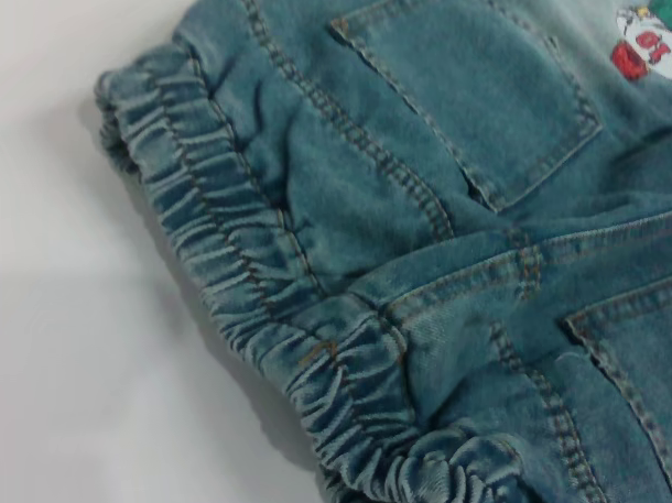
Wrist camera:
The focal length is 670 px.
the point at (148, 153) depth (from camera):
274 mm.
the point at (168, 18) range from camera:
317 mm.
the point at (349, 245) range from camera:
293 mm.
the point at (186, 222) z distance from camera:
275 mm.
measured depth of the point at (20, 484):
234 mm.
